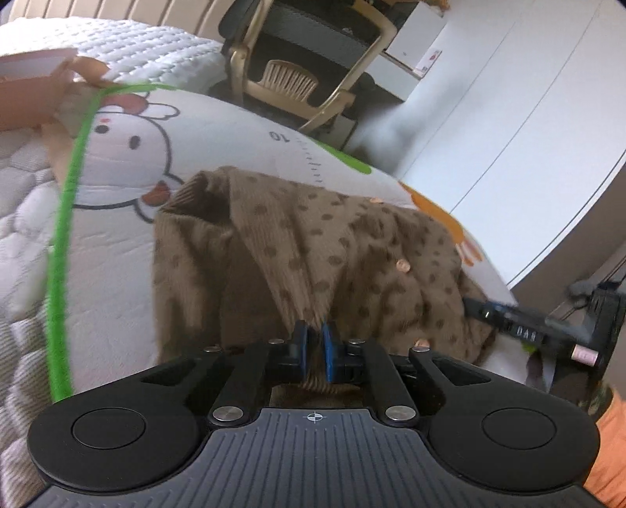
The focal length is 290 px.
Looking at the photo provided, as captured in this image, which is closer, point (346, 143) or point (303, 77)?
point (303, 77)

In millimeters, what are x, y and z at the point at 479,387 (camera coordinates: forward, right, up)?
(66, 45, -33)

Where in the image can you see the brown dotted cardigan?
[313, 250]

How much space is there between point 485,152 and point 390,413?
1.145 metres

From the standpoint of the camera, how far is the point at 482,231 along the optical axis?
2.931ft

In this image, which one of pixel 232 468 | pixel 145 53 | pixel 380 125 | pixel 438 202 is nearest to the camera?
pixel 232 468

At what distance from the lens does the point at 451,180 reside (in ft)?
3.469

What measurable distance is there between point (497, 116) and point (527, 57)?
1.058 feet

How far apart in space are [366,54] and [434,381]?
1.087 m

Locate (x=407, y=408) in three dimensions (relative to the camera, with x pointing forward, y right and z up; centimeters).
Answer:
(6.2, 2.2, -3.5)

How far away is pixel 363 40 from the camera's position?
782mm

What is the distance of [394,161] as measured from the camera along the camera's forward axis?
1.423 meters

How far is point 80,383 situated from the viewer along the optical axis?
0.116 m

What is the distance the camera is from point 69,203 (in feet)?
0.574

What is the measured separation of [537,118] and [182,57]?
110.5cm

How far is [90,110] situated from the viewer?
251 millimetres

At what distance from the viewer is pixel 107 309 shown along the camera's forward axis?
0.153 m

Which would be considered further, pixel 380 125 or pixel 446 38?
pixel 380 125
